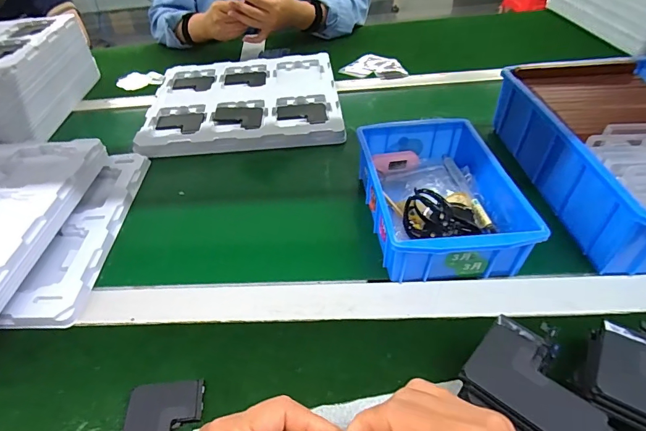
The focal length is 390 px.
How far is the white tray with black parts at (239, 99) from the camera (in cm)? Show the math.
Opposite edges: (134, 135), (344, 119)
True size ≈ 36.0 cm
Size in the image = sqrt((344 - 134)^2 + (135 - 119)^2) = 211 px
Distance from the camera = focal length * true size / size in the image = 390 * 36.0 / 211 = 66.5 cm
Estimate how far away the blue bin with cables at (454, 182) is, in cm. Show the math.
Opposite edges: (373, 228), (549, 230)
True size ≈ 19.2 cm
Size in the image = sqrt((549 - 373)^2 + (230 - 228)^2) = 176 px
Distance from the camera = focal length * true size / size in the image = 390 * 19.2 / 176 = 42.5 cm
